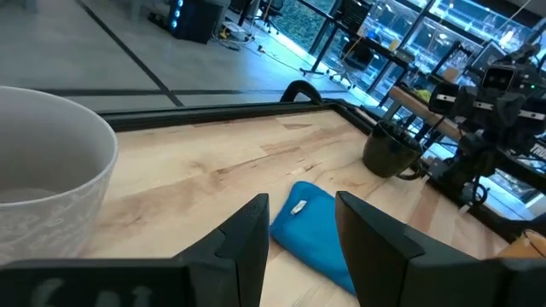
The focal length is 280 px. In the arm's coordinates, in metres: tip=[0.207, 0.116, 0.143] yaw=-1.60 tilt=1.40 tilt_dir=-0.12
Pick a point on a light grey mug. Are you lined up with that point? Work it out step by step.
Light grey mug: at (57, 137)
Spot straight below the gripper: below the picture
Offset right in the picture ≈ -0.142 m
Offset up in the picture ≈ 0.093 m
Picture right, in the arm's axes = (cos(yaw), sin(yaw)) = (cos(-1.60), sin(-1.60)) = (-0.029, -1.000)
Picture up, in the arm's axes = (-sin(yaw), cos(yaw)) = (1.000, -0.029)
Move = offset right × picture right + offset up × picture up = -0.142 × (-0.029, -1.000) + 0.093 × (1.000, -0.029) = (0.097, 0.139) m
Goal = tip + move = (0.207, 0.116) + (0.097, 0.139) = (0.304, 0.255) m
Length of the move = √(0.097² + 0.139²) = 0.169 m
Lined up (within 0.02 m)? 0.169 ≥ 0.02, so no
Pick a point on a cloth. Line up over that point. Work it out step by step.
Cloth: at (304, 230)
Spot straight below the gripper: below the picture
Offset right in the picture ≈ 0.098 m
Offset up in the picture ≈ 0.149 m
Picture right, in the arm's axes = (cos(yaw), sin(yaw)) = (cos(-1.60), sin(-1.60)) = (-0.029, -1.000)
Picture up, in the arm's axes = (-sin(yaw), cos(yaw)) = (1.000, -0.029)
Move = offset right × picture right + offset up × picture up = 0.098 × (-0.029, -1.000) + 0.149 × (1.000, -0.029) = (0.146, -0.102) m
Goal = tip + move = (0.207, 0.116) + (0.146, -0.102) = (0.353, 0.014) m
Length of the move = √(0.146² + (-0.102)²) = 0.178 m
Lined up already (within 0.02 m)? 0.178 ≥ 0.02, so no
